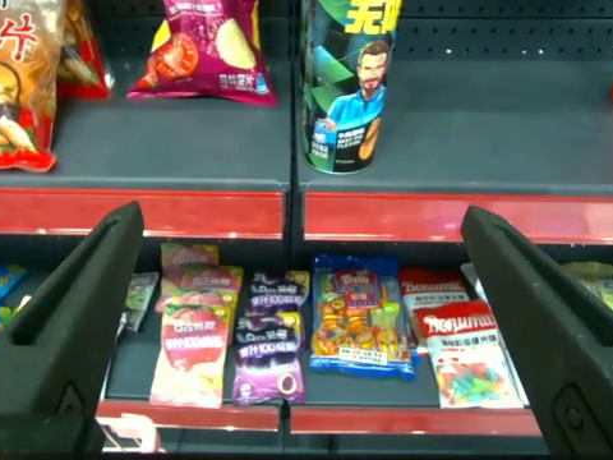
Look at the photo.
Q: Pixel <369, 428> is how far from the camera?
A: 655 mm
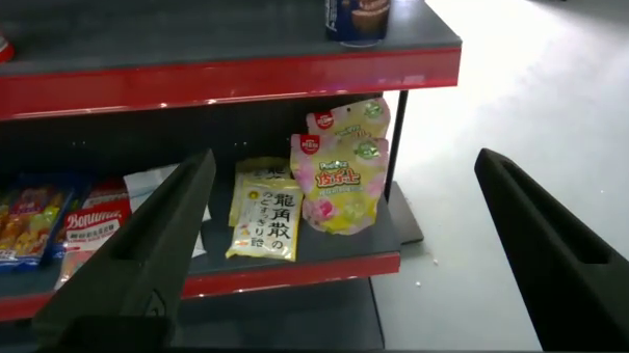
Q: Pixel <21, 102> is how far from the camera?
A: 328 mm
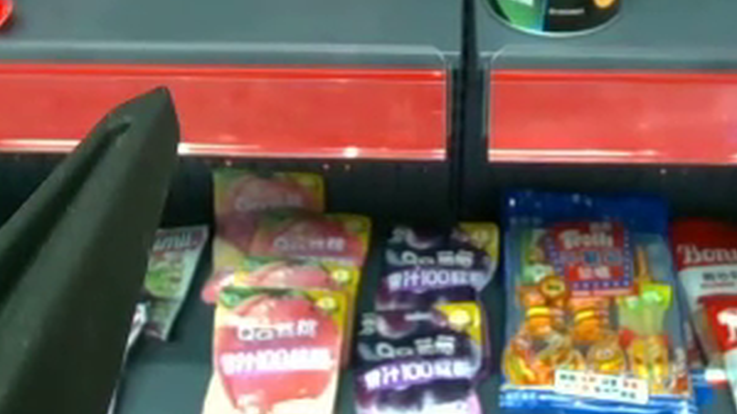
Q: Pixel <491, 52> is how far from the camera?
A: 350 mm
